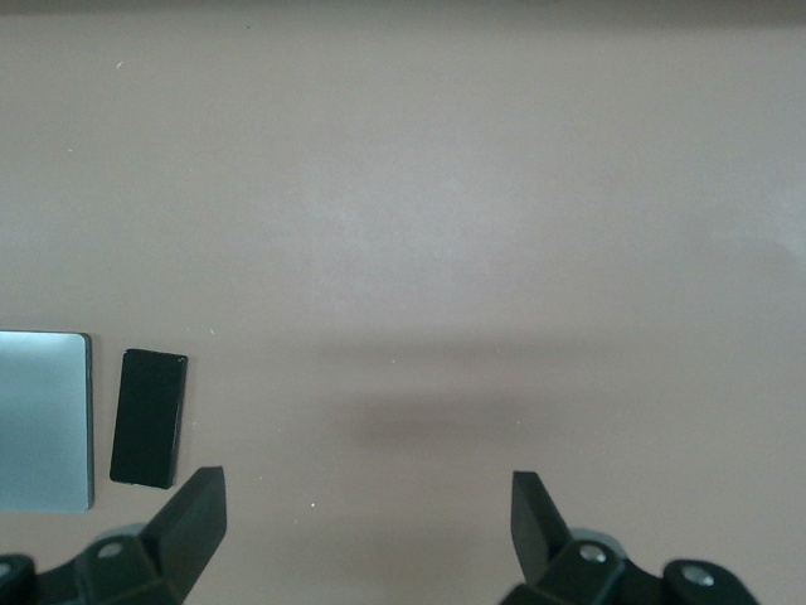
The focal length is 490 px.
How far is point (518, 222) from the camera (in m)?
0.549
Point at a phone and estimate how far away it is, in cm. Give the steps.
Position in the image: (149, 417)
Opposite edges: (141, 485), (156, 352)
Size in the image = √((156 - 141)² + (485 - 352)²) = 134 px
Real size ≈ 15.8 cm
Distance = focal length · real size / size in the image = 490 · 15.8 / 134 = 57.8 cm
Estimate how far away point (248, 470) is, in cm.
57.2
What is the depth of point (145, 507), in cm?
57.6
